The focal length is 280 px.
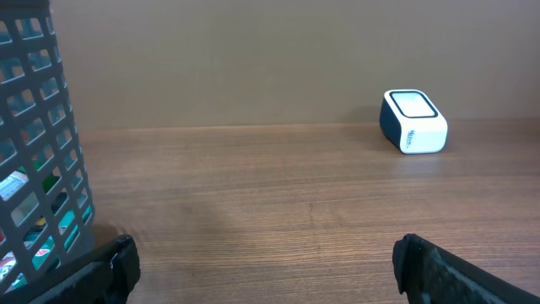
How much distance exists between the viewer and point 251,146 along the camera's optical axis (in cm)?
54.4

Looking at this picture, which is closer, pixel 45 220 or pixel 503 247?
pixel 45 220

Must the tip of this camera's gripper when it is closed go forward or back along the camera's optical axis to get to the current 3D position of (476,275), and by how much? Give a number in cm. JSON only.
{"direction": "back", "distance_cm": 3.0}

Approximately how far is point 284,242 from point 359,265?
8.7 cm

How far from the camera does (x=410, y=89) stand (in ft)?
2.014

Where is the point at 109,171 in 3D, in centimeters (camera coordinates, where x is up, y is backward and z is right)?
(-3.3, -47.0, -27.9)

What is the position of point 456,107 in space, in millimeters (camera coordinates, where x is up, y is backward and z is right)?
(107, -642, 438)

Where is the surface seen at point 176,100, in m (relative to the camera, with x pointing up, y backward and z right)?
(0.116, -0.600, -0.206)

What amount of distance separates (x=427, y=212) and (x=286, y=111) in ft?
1.171

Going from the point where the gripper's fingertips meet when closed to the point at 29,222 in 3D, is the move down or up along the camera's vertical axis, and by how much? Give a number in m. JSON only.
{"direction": "down", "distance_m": 0.021}

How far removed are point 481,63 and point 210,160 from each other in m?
0.613

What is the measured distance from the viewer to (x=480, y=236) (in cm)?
33.3

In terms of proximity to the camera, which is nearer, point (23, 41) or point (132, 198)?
point (23, 41)

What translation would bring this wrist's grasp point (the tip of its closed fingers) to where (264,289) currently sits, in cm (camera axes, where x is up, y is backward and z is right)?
(-10.4, -18.1, -0.5)

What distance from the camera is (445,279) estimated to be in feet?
0.238

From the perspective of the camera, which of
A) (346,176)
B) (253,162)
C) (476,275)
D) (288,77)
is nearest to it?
(476,275)

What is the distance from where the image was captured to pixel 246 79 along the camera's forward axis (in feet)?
1.921

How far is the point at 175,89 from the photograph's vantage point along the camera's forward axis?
589mm

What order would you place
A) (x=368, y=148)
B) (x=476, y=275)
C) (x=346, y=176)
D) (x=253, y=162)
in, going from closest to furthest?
1. (x=476, y=275)
2. (x=346, y=176)
3. (x=253, y=162)
4. (x=368, y=148)

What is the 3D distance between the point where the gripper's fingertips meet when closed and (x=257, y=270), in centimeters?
22.2

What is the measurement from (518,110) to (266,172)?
647 mm

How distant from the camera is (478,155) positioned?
1.649 ft

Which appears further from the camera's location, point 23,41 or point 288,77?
point 288,77

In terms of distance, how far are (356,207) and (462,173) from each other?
8.52 inches

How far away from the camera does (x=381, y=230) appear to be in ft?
1.126

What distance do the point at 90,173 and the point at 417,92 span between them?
0.633 meters

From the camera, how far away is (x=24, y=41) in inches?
8.25
